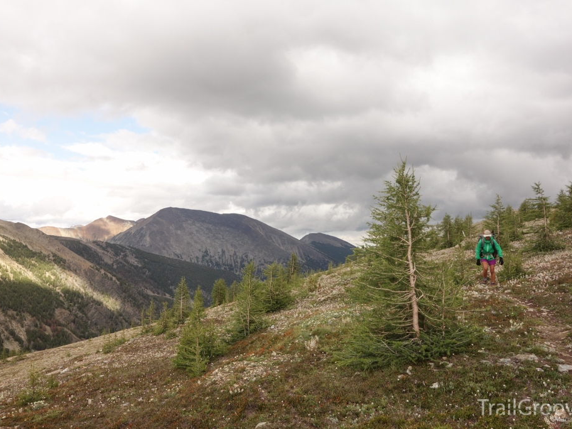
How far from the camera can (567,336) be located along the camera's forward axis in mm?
11665

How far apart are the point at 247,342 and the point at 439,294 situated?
53.9 ft

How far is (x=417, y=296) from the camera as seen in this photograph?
12.2 metres

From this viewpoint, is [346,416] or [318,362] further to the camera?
[318,362]

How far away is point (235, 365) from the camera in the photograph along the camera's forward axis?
17341 mm

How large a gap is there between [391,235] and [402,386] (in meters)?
5.94

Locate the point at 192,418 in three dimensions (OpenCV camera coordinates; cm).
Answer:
(-422, 915, 1210)

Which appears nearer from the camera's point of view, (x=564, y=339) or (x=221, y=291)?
(x=564, y=339)

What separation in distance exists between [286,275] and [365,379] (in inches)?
1659

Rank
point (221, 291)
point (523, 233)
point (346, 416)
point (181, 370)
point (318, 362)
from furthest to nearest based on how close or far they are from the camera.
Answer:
point (221, 291)
point (523, 233)
point (181, 370)
point (318, 362)
point (346, 416)

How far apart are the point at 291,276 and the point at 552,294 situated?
4422 centimetres

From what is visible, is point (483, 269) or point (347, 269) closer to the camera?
point (483, 269)

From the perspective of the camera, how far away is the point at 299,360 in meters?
15.5

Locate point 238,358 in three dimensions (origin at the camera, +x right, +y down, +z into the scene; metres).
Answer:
(-3.38, 10.13, 19.09)

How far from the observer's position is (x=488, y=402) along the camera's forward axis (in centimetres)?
888

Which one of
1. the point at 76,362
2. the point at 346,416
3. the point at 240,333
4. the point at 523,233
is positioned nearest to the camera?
the point at 346,416

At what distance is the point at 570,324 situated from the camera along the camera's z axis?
42.0ft

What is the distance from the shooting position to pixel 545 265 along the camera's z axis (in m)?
22.2

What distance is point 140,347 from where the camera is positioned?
3458 centimetres

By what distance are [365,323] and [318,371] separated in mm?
3529

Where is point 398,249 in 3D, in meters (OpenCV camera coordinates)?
(5.05, 1.61, 12.61)

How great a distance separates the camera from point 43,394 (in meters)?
19.3

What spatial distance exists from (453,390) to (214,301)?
68997 millimetres
